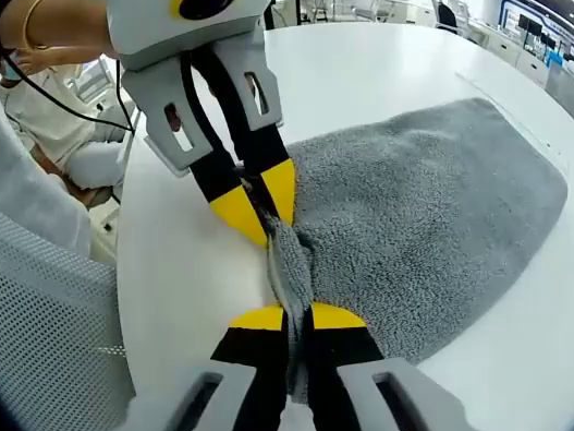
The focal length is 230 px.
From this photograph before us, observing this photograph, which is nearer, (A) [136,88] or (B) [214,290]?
(A) [136,88]

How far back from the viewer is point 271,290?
0.135 metres

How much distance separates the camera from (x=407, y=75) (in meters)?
0.276

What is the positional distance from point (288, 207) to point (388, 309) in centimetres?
8.5

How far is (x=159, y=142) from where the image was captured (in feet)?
0.336

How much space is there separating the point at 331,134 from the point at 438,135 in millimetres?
99

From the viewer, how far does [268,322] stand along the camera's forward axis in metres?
0.091

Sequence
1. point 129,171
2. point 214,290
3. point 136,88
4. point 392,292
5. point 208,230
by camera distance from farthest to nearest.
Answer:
point 129,171 → point 208,230 → point 214,290 → point 392,292 → point 136,88

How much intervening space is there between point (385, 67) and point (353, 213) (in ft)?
1.010

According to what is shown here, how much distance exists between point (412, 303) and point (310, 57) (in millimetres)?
396

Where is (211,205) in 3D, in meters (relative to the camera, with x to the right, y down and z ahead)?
(-0.041, -0.005, 0.121)

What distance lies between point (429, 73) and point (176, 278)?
0.452m

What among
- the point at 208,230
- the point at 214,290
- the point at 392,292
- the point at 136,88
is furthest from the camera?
the point at 208,230

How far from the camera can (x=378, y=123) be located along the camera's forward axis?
0.187 metres

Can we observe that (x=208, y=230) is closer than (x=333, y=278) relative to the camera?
No

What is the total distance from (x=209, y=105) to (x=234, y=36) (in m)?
0.187

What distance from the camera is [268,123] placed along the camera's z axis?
0.416ft

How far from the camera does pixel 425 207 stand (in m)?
0.134

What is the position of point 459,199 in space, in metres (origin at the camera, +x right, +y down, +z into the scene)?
(0.126, -0.010, 0.135)

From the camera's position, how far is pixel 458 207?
131 mm

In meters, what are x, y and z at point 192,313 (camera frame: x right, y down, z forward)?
(-0.061, 0.064, 0.131)

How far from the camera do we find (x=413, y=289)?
0.111 meters
